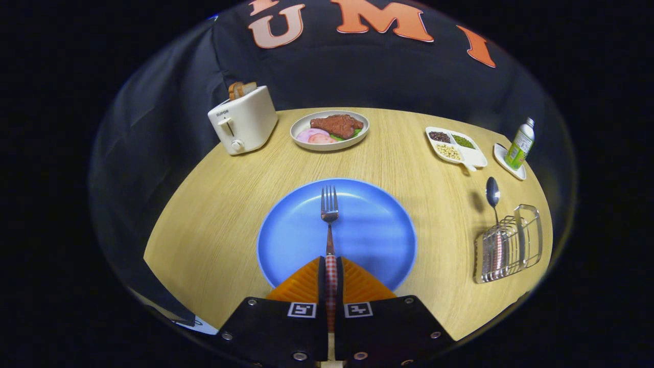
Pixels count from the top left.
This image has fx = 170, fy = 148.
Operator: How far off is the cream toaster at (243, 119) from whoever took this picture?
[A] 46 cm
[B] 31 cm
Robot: [B] 31 cm
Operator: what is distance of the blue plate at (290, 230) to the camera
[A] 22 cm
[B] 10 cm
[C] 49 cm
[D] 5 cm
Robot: [A] 22 cm
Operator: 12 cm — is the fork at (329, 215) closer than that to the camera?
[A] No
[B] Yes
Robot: [A] No
